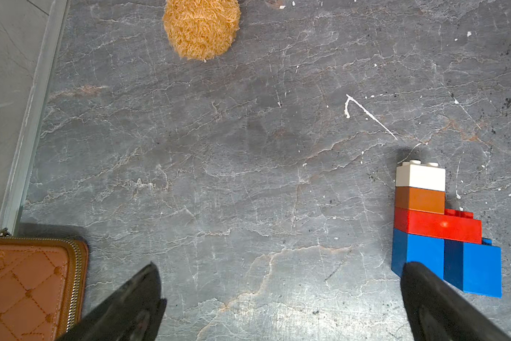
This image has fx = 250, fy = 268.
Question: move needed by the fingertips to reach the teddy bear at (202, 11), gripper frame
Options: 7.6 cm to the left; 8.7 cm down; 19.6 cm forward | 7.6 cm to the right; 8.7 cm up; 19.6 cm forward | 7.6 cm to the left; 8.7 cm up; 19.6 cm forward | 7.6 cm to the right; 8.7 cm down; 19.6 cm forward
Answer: 7.6 cm to the left; 8.7 cm up; 19.6 cm forward

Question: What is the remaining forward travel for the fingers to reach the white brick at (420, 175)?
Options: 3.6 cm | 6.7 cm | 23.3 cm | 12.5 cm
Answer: 12.5 cm

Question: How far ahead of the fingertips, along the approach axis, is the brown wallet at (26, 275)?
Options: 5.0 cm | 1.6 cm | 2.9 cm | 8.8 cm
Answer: 8.8 cm

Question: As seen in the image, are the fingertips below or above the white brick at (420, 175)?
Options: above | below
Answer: below

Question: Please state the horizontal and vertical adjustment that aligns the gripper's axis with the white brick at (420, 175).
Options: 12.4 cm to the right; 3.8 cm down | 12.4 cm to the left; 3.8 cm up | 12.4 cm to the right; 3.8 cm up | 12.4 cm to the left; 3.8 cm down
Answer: 12.4 cm to the right; 3.8 cm down

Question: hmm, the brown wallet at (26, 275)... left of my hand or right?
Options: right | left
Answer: left

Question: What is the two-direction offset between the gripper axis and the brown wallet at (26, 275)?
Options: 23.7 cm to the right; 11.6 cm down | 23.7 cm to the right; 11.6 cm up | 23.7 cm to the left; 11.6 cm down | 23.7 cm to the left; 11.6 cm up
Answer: 23.7 cm to the left; 11.6 cm down

